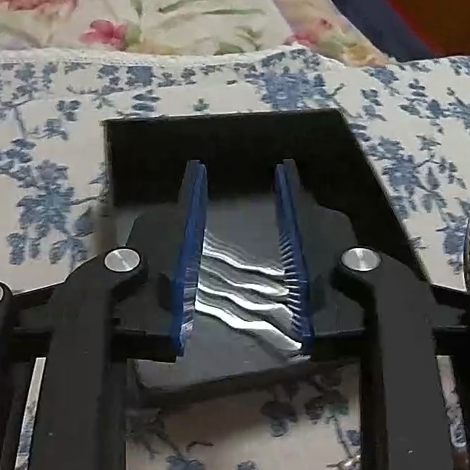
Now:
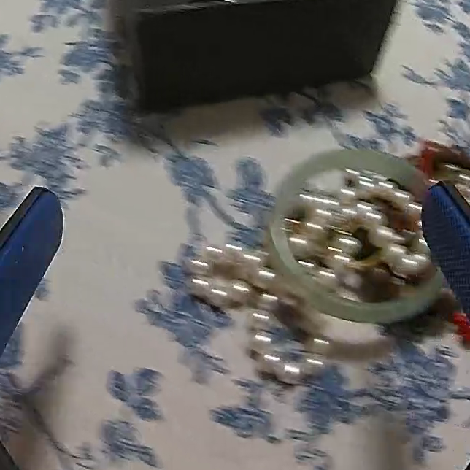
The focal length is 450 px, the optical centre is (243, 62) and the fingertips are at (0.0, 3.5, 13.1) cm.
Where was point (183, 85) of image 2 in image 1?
[185, 388]
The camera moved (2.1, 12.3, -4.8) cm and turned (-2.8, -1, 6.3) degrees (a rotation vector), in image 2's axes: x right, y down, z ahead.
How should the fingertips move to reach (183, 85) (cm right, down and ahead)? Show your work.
Match in image 1: (185, 388)
Lens distortion: too large to triangulate
Estimated depth ≈ 20.1 cm
Right of the camera = (x - centre x) · depth / focal length = (183 - 243) · 20.1 / 450 = -2.7 cm
Down from the camera = (y - centre y) · depth / focal length = (85 - 62) · 20.1 / 450 = 1.0 cm
Offset = (right, down, depth) - fingertips = (-2.7, 1.0, 20.1) - (0.0, 3.5, 13.1) = (-2.7, -2.5, 7.0) cm
Between the fingers? no
